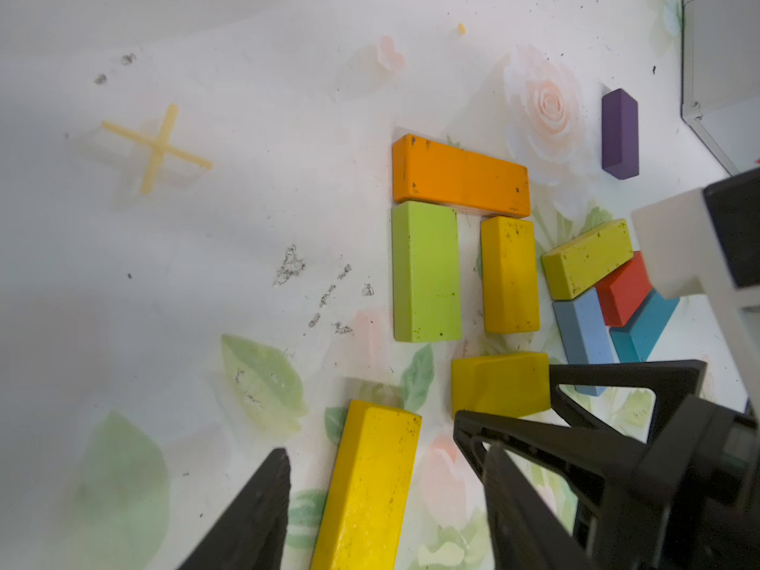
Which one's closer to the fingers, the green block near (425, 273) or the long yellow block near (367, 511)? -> long yellow block
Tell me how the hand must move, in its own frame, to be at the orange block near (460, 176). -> right 3.5 cm, up 4.5 cm and forward 11.9 cm
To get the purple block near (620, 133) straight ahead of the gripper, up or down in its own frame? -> up
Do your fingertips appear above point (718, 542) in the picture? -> yes
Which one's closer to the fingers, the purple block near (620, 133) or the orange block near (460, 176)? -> orange block
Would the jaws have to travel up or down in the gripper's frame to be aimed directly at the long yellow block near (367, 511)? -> down
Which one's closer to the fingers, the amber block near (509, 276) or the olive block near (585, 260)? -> amber block
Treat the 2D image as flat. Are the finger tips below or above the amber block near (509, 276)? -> below
